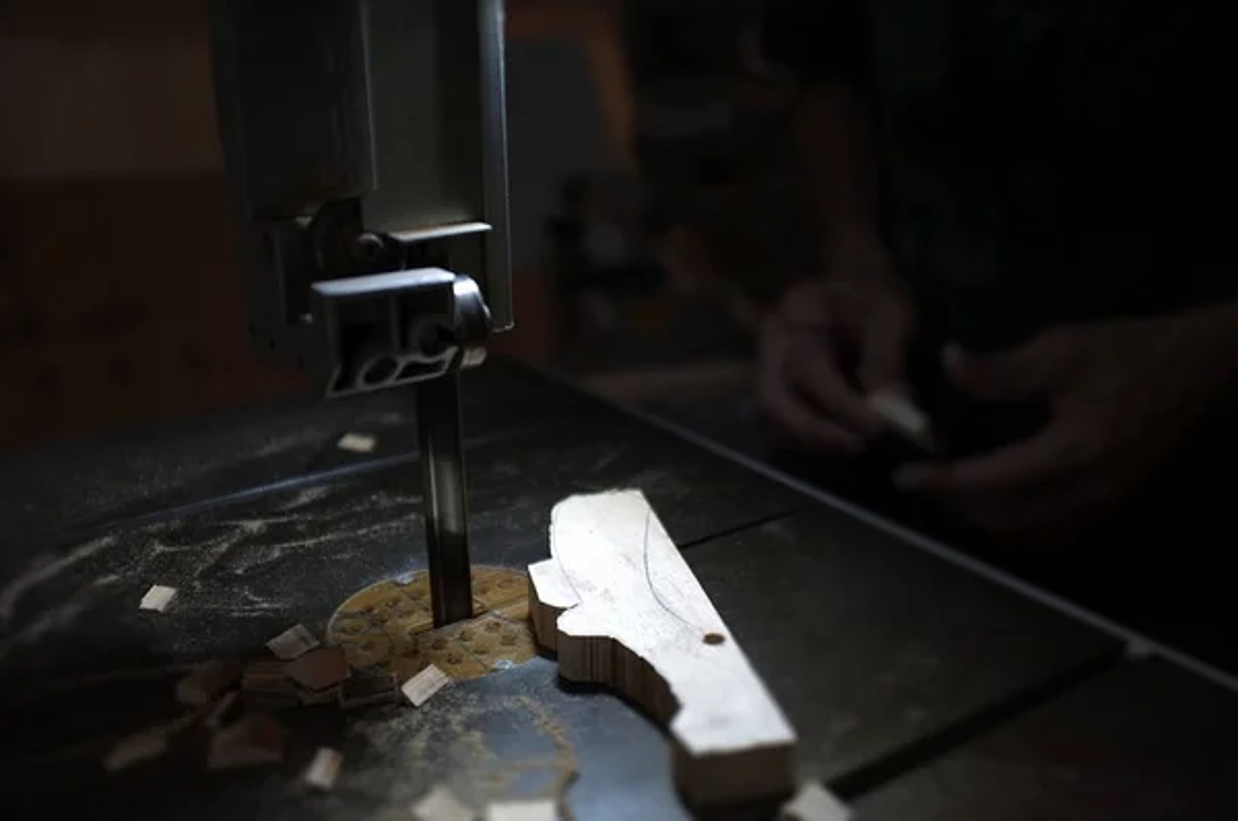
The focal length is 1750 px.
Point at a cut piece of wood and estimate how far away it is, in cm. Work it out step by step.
Location: (661, 648)
Edge pixels: (558, 504), (772, 797)
Span in pixels = sqrt((772 - 558)^2 + (797 - 504)^2) = 363 px
Physical span ≈ 15.0 cm
Distance = focal length * physical span / span in pixels = 1750 * 15.0 / 363 = 72.3 cm
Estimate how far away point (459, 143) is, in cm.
72.8
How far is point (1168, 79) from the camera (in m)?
0.894
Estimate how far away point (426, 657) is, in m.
0.750
